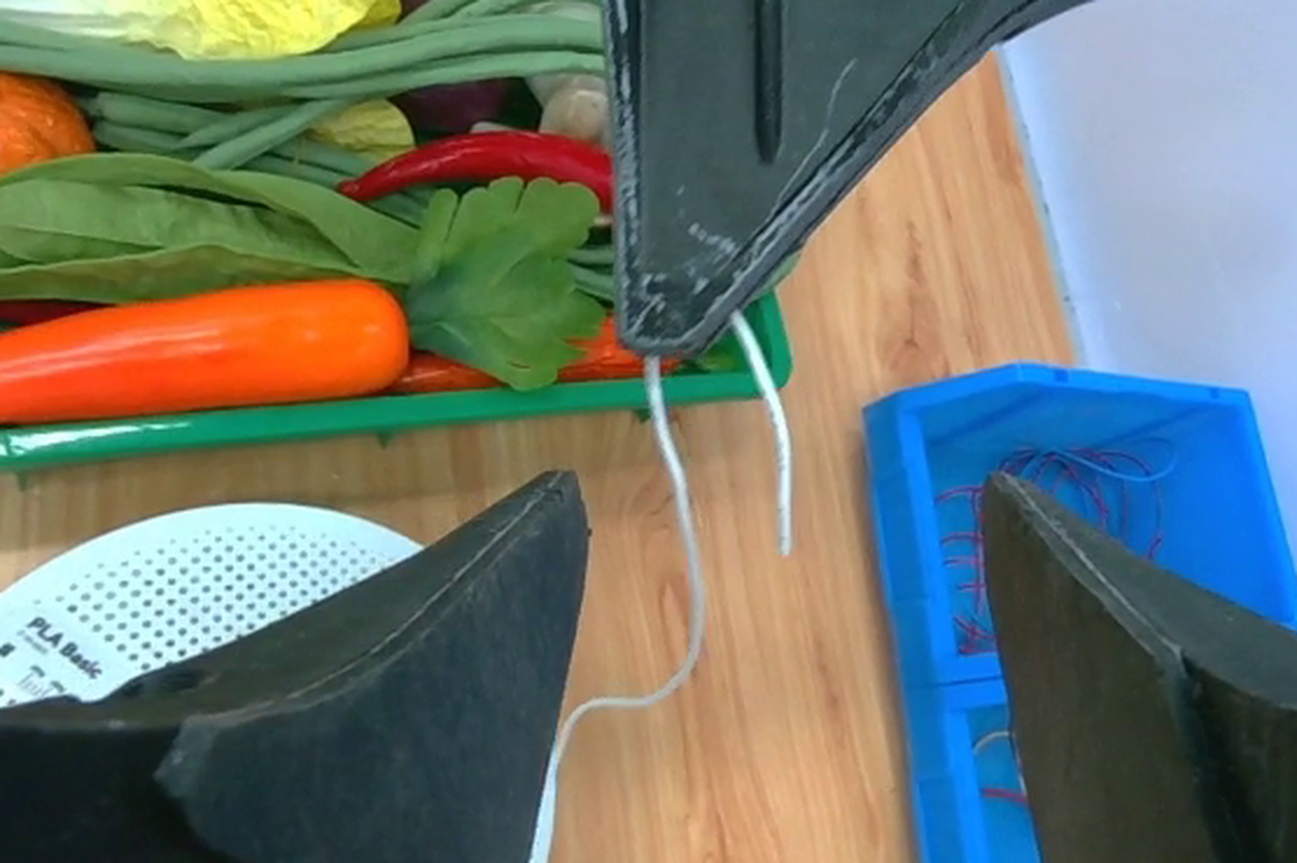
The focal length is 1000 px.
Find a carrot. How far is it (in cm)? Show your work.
Pixel: (253, 346)
Endpoints: (103, 309), (113, 416)
Apparent size = sqrt((113 - 103)^2 + (416 - 309)^2) = 107 px
Actual size: about 3.5 cm
Distance = focal length * actual size / apparent size = 1000 * 3.5 / 107 = 32.7 cm
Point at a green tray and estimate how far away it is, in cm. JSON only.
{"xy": [26, 446], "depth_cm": 31.3}
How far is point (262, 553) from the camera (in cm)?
33.7
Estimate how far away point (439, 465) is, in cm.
44.7
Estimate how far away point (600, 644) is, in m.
0.461
